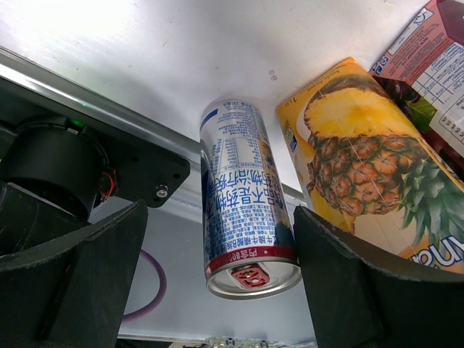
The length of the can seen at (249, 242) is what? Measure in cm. Around 13.6 centimeters
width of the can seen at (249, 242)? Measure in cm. Around 4.7 centimeters
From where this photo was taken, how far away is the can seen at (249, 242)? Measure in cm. Around 13.5 centimeters
